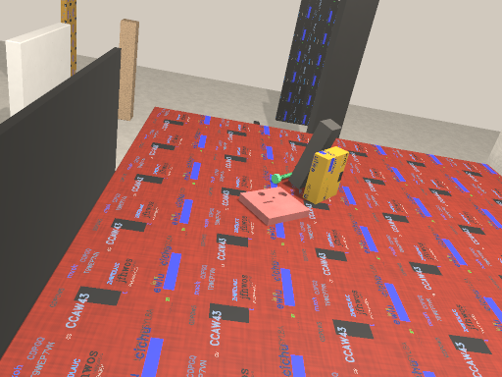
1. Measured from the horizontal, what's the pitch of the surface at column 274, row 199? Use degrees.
about 1°
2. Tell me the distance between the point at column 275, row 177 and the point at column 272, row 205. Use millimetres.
about 148 mm
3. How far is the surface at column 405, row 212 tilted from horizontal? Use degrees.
about 0°
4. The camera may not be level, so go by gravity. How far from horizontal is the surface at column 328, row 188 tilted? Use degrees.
about 90°
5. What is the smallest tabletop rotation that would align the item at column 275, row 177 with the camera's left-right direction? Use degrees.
about 44°
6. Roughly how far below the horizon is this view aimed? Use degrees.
about 27°
